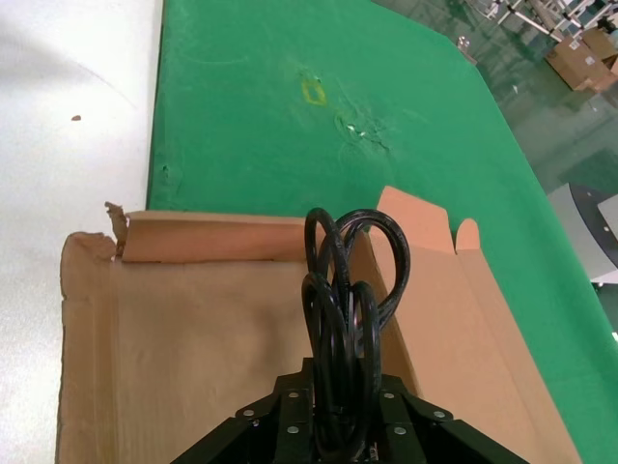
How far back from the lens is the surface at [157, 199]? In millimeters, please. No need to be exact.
about 296 mm
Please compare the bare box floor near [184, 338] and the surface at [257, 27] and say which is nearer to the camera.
the bare box floor near [184, 338]
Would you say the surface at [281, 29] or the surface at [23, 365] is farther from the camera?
the surface at [281, 29]
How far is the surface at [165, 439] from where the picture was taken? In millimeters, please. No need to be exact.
about 218 mm
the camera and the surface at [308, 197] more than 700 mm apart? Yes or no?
no
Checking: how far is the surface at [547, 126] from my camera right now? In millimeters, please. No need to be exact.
about 3177 mm
